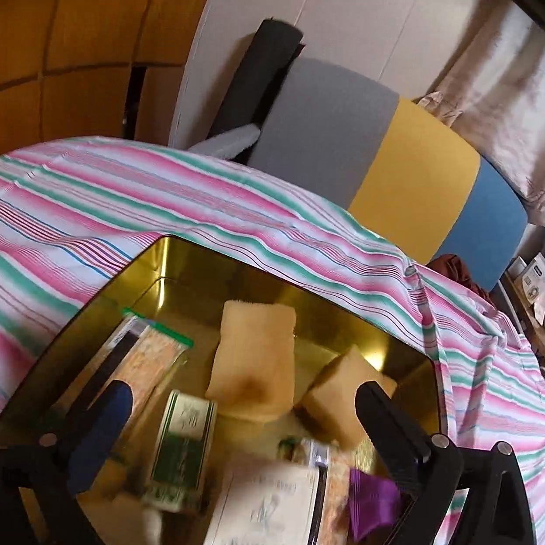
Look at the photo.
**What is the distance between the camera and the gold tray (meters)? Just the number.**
0.243

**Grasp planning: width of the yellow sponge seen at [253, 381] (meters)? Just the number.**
0.053

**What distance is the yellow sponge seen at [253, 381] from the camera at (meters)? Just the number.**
0.164

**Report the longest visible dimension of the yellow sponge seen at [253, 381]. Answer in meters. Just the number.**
0.079

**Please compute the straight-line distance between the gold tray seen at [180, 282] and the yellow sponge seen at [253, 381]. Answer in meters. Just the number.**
0.122

